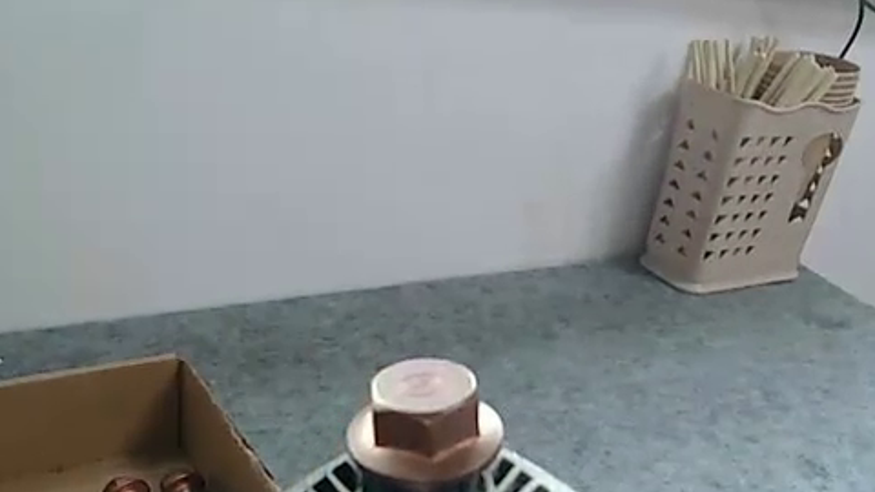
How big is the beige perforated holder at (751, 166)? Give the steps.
Actual size ≈ 15.0 cm
Edges: (726, 288), (767, 107)
Apparent size = √((767 - 726)² + (288 - 107)²) = 186 px
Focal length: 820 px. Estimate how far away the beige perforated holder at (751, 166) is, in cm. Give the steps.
Depth = focal length × actual size / apparent size = 820 × 15.0 / 186 = 66.1 cm
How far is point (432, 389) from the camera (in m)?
0.116
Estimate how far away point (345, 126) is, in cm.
51.6
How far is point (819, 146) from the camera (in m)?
0.656
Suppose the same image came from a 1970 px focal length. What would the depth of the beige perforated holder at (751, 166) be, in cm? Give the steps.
Depth = focal length × actual size / apparent size = 1970 × 15.0 / 186 = 158.9 cm
